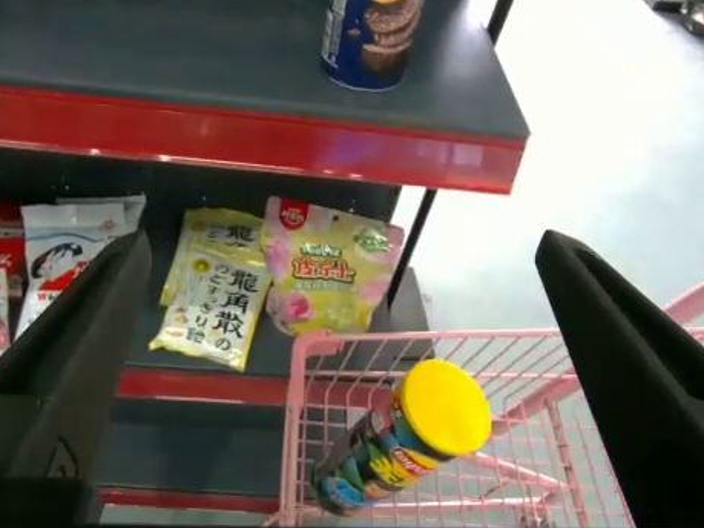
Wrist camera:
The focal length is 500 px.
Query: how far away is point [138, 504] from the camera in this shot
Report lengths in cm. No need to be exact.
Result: 95 cm
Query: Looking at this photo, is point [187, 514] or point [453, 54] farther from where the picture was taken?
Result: point [187, 514]
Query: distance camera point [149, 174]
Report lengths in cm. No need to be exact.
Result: 78 cm
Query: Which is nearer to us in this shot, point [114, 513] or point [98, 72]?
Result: point [98, 72]
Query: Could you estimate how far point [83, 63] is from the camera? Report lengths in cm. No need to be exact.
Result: 35 cm
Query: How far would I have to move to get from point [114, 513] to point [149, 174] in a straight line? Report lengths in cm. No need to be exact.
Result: 67 cm
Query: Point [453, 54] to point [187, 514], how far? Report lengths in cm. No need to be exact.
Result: 94 cm
